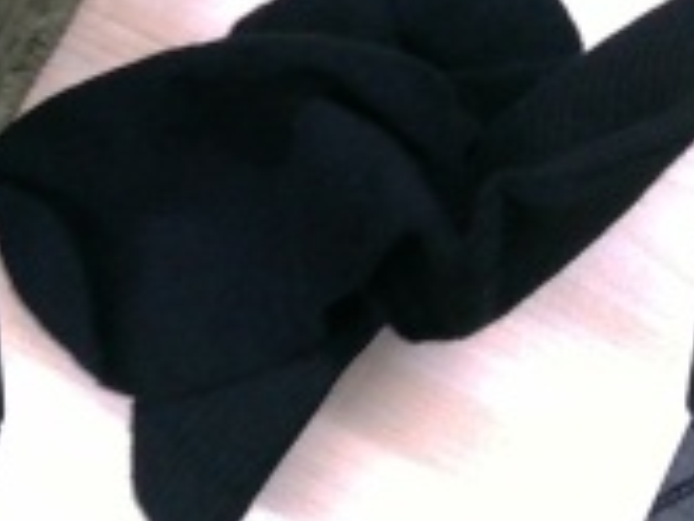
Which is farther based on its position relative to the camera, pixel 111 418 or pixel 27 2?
pixel 111 418

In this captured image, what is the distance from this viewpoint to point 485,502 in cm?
23.2

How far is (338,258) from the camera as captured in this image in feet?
0.64

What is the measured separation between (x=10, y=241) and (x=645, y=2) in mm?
170

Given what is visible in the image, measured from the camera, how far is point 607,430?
23.3 centimetres

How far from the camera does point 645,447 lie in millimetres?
233

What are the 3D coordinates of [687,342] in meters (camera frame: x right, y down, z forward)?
(0.083, 0.020, 0.235)

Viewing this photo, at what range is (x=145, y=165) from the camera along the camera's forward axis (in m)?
0.21

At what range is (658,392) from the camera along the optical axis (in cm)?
23.4

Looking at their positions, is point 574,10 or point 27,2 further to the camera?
point 574,10

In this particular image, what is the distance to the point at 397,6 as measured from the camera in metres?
0.23

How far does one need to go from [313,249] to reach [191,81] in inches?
1.78

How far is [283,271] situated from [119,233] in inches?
1.61

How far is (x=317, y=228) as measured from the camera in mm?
200

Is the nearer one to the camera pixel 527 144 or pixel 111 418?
pixel 527 144

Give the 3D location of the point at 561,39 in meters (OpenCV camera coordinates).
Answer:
(0.052, -0.055, 0.229)

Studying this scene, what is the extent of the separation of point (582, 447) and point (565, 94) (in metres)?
0.09

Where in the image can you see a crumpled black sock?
[363, 195]
